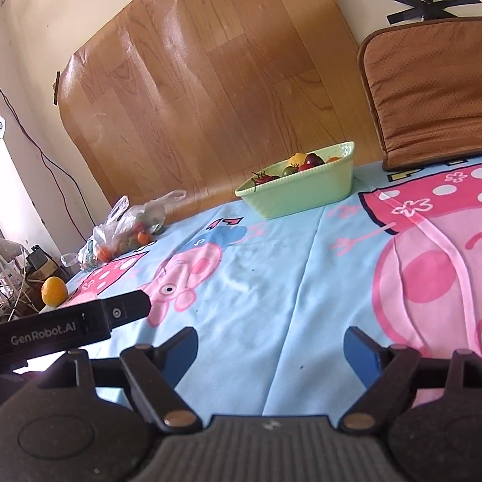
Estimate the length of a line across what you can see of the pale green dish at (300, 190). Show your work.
Physical span ≈ 14.8 cm
Edges: (244, 199), (352, 168)
Span in pixels = √((352 - 244)² + (199 - 168)²) = 112 px
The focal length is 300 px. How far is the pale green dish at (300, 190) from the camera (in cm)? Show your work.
Depth = focal length × physical span / span in pixels = 300 × 14.8 / 112 = 39.6 cm
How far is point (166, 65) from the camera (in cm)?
52.3
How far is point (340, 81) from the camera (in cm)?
47.1
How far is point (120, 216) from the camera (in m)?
0.656
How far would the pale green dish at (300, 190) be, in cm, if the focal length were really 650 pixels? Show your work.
Depth = focal length × physical span / span in pixels = 650 × 14.8 / 112 = 85.9 cm
